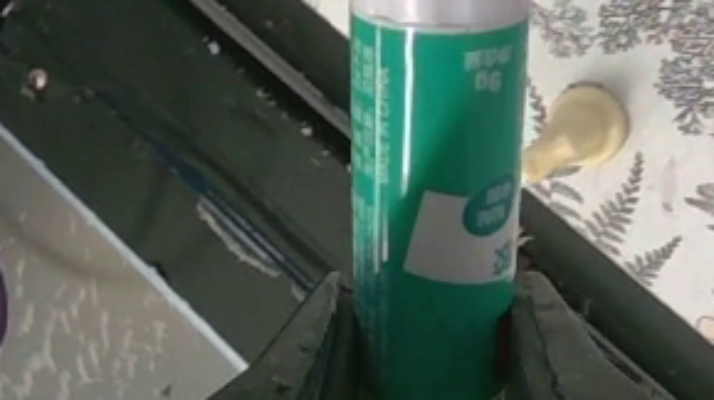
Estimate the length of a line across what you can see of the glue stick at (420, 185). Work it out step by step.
True size ≈ 1.8 cm
Edge pixels: (354, 185), (517, 185)
Apparent size = 517 − 354 = 163 px
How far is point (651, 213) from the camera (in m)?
0.325
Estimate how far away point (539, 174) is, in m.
0.335
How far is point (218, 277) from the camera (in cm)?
44.5
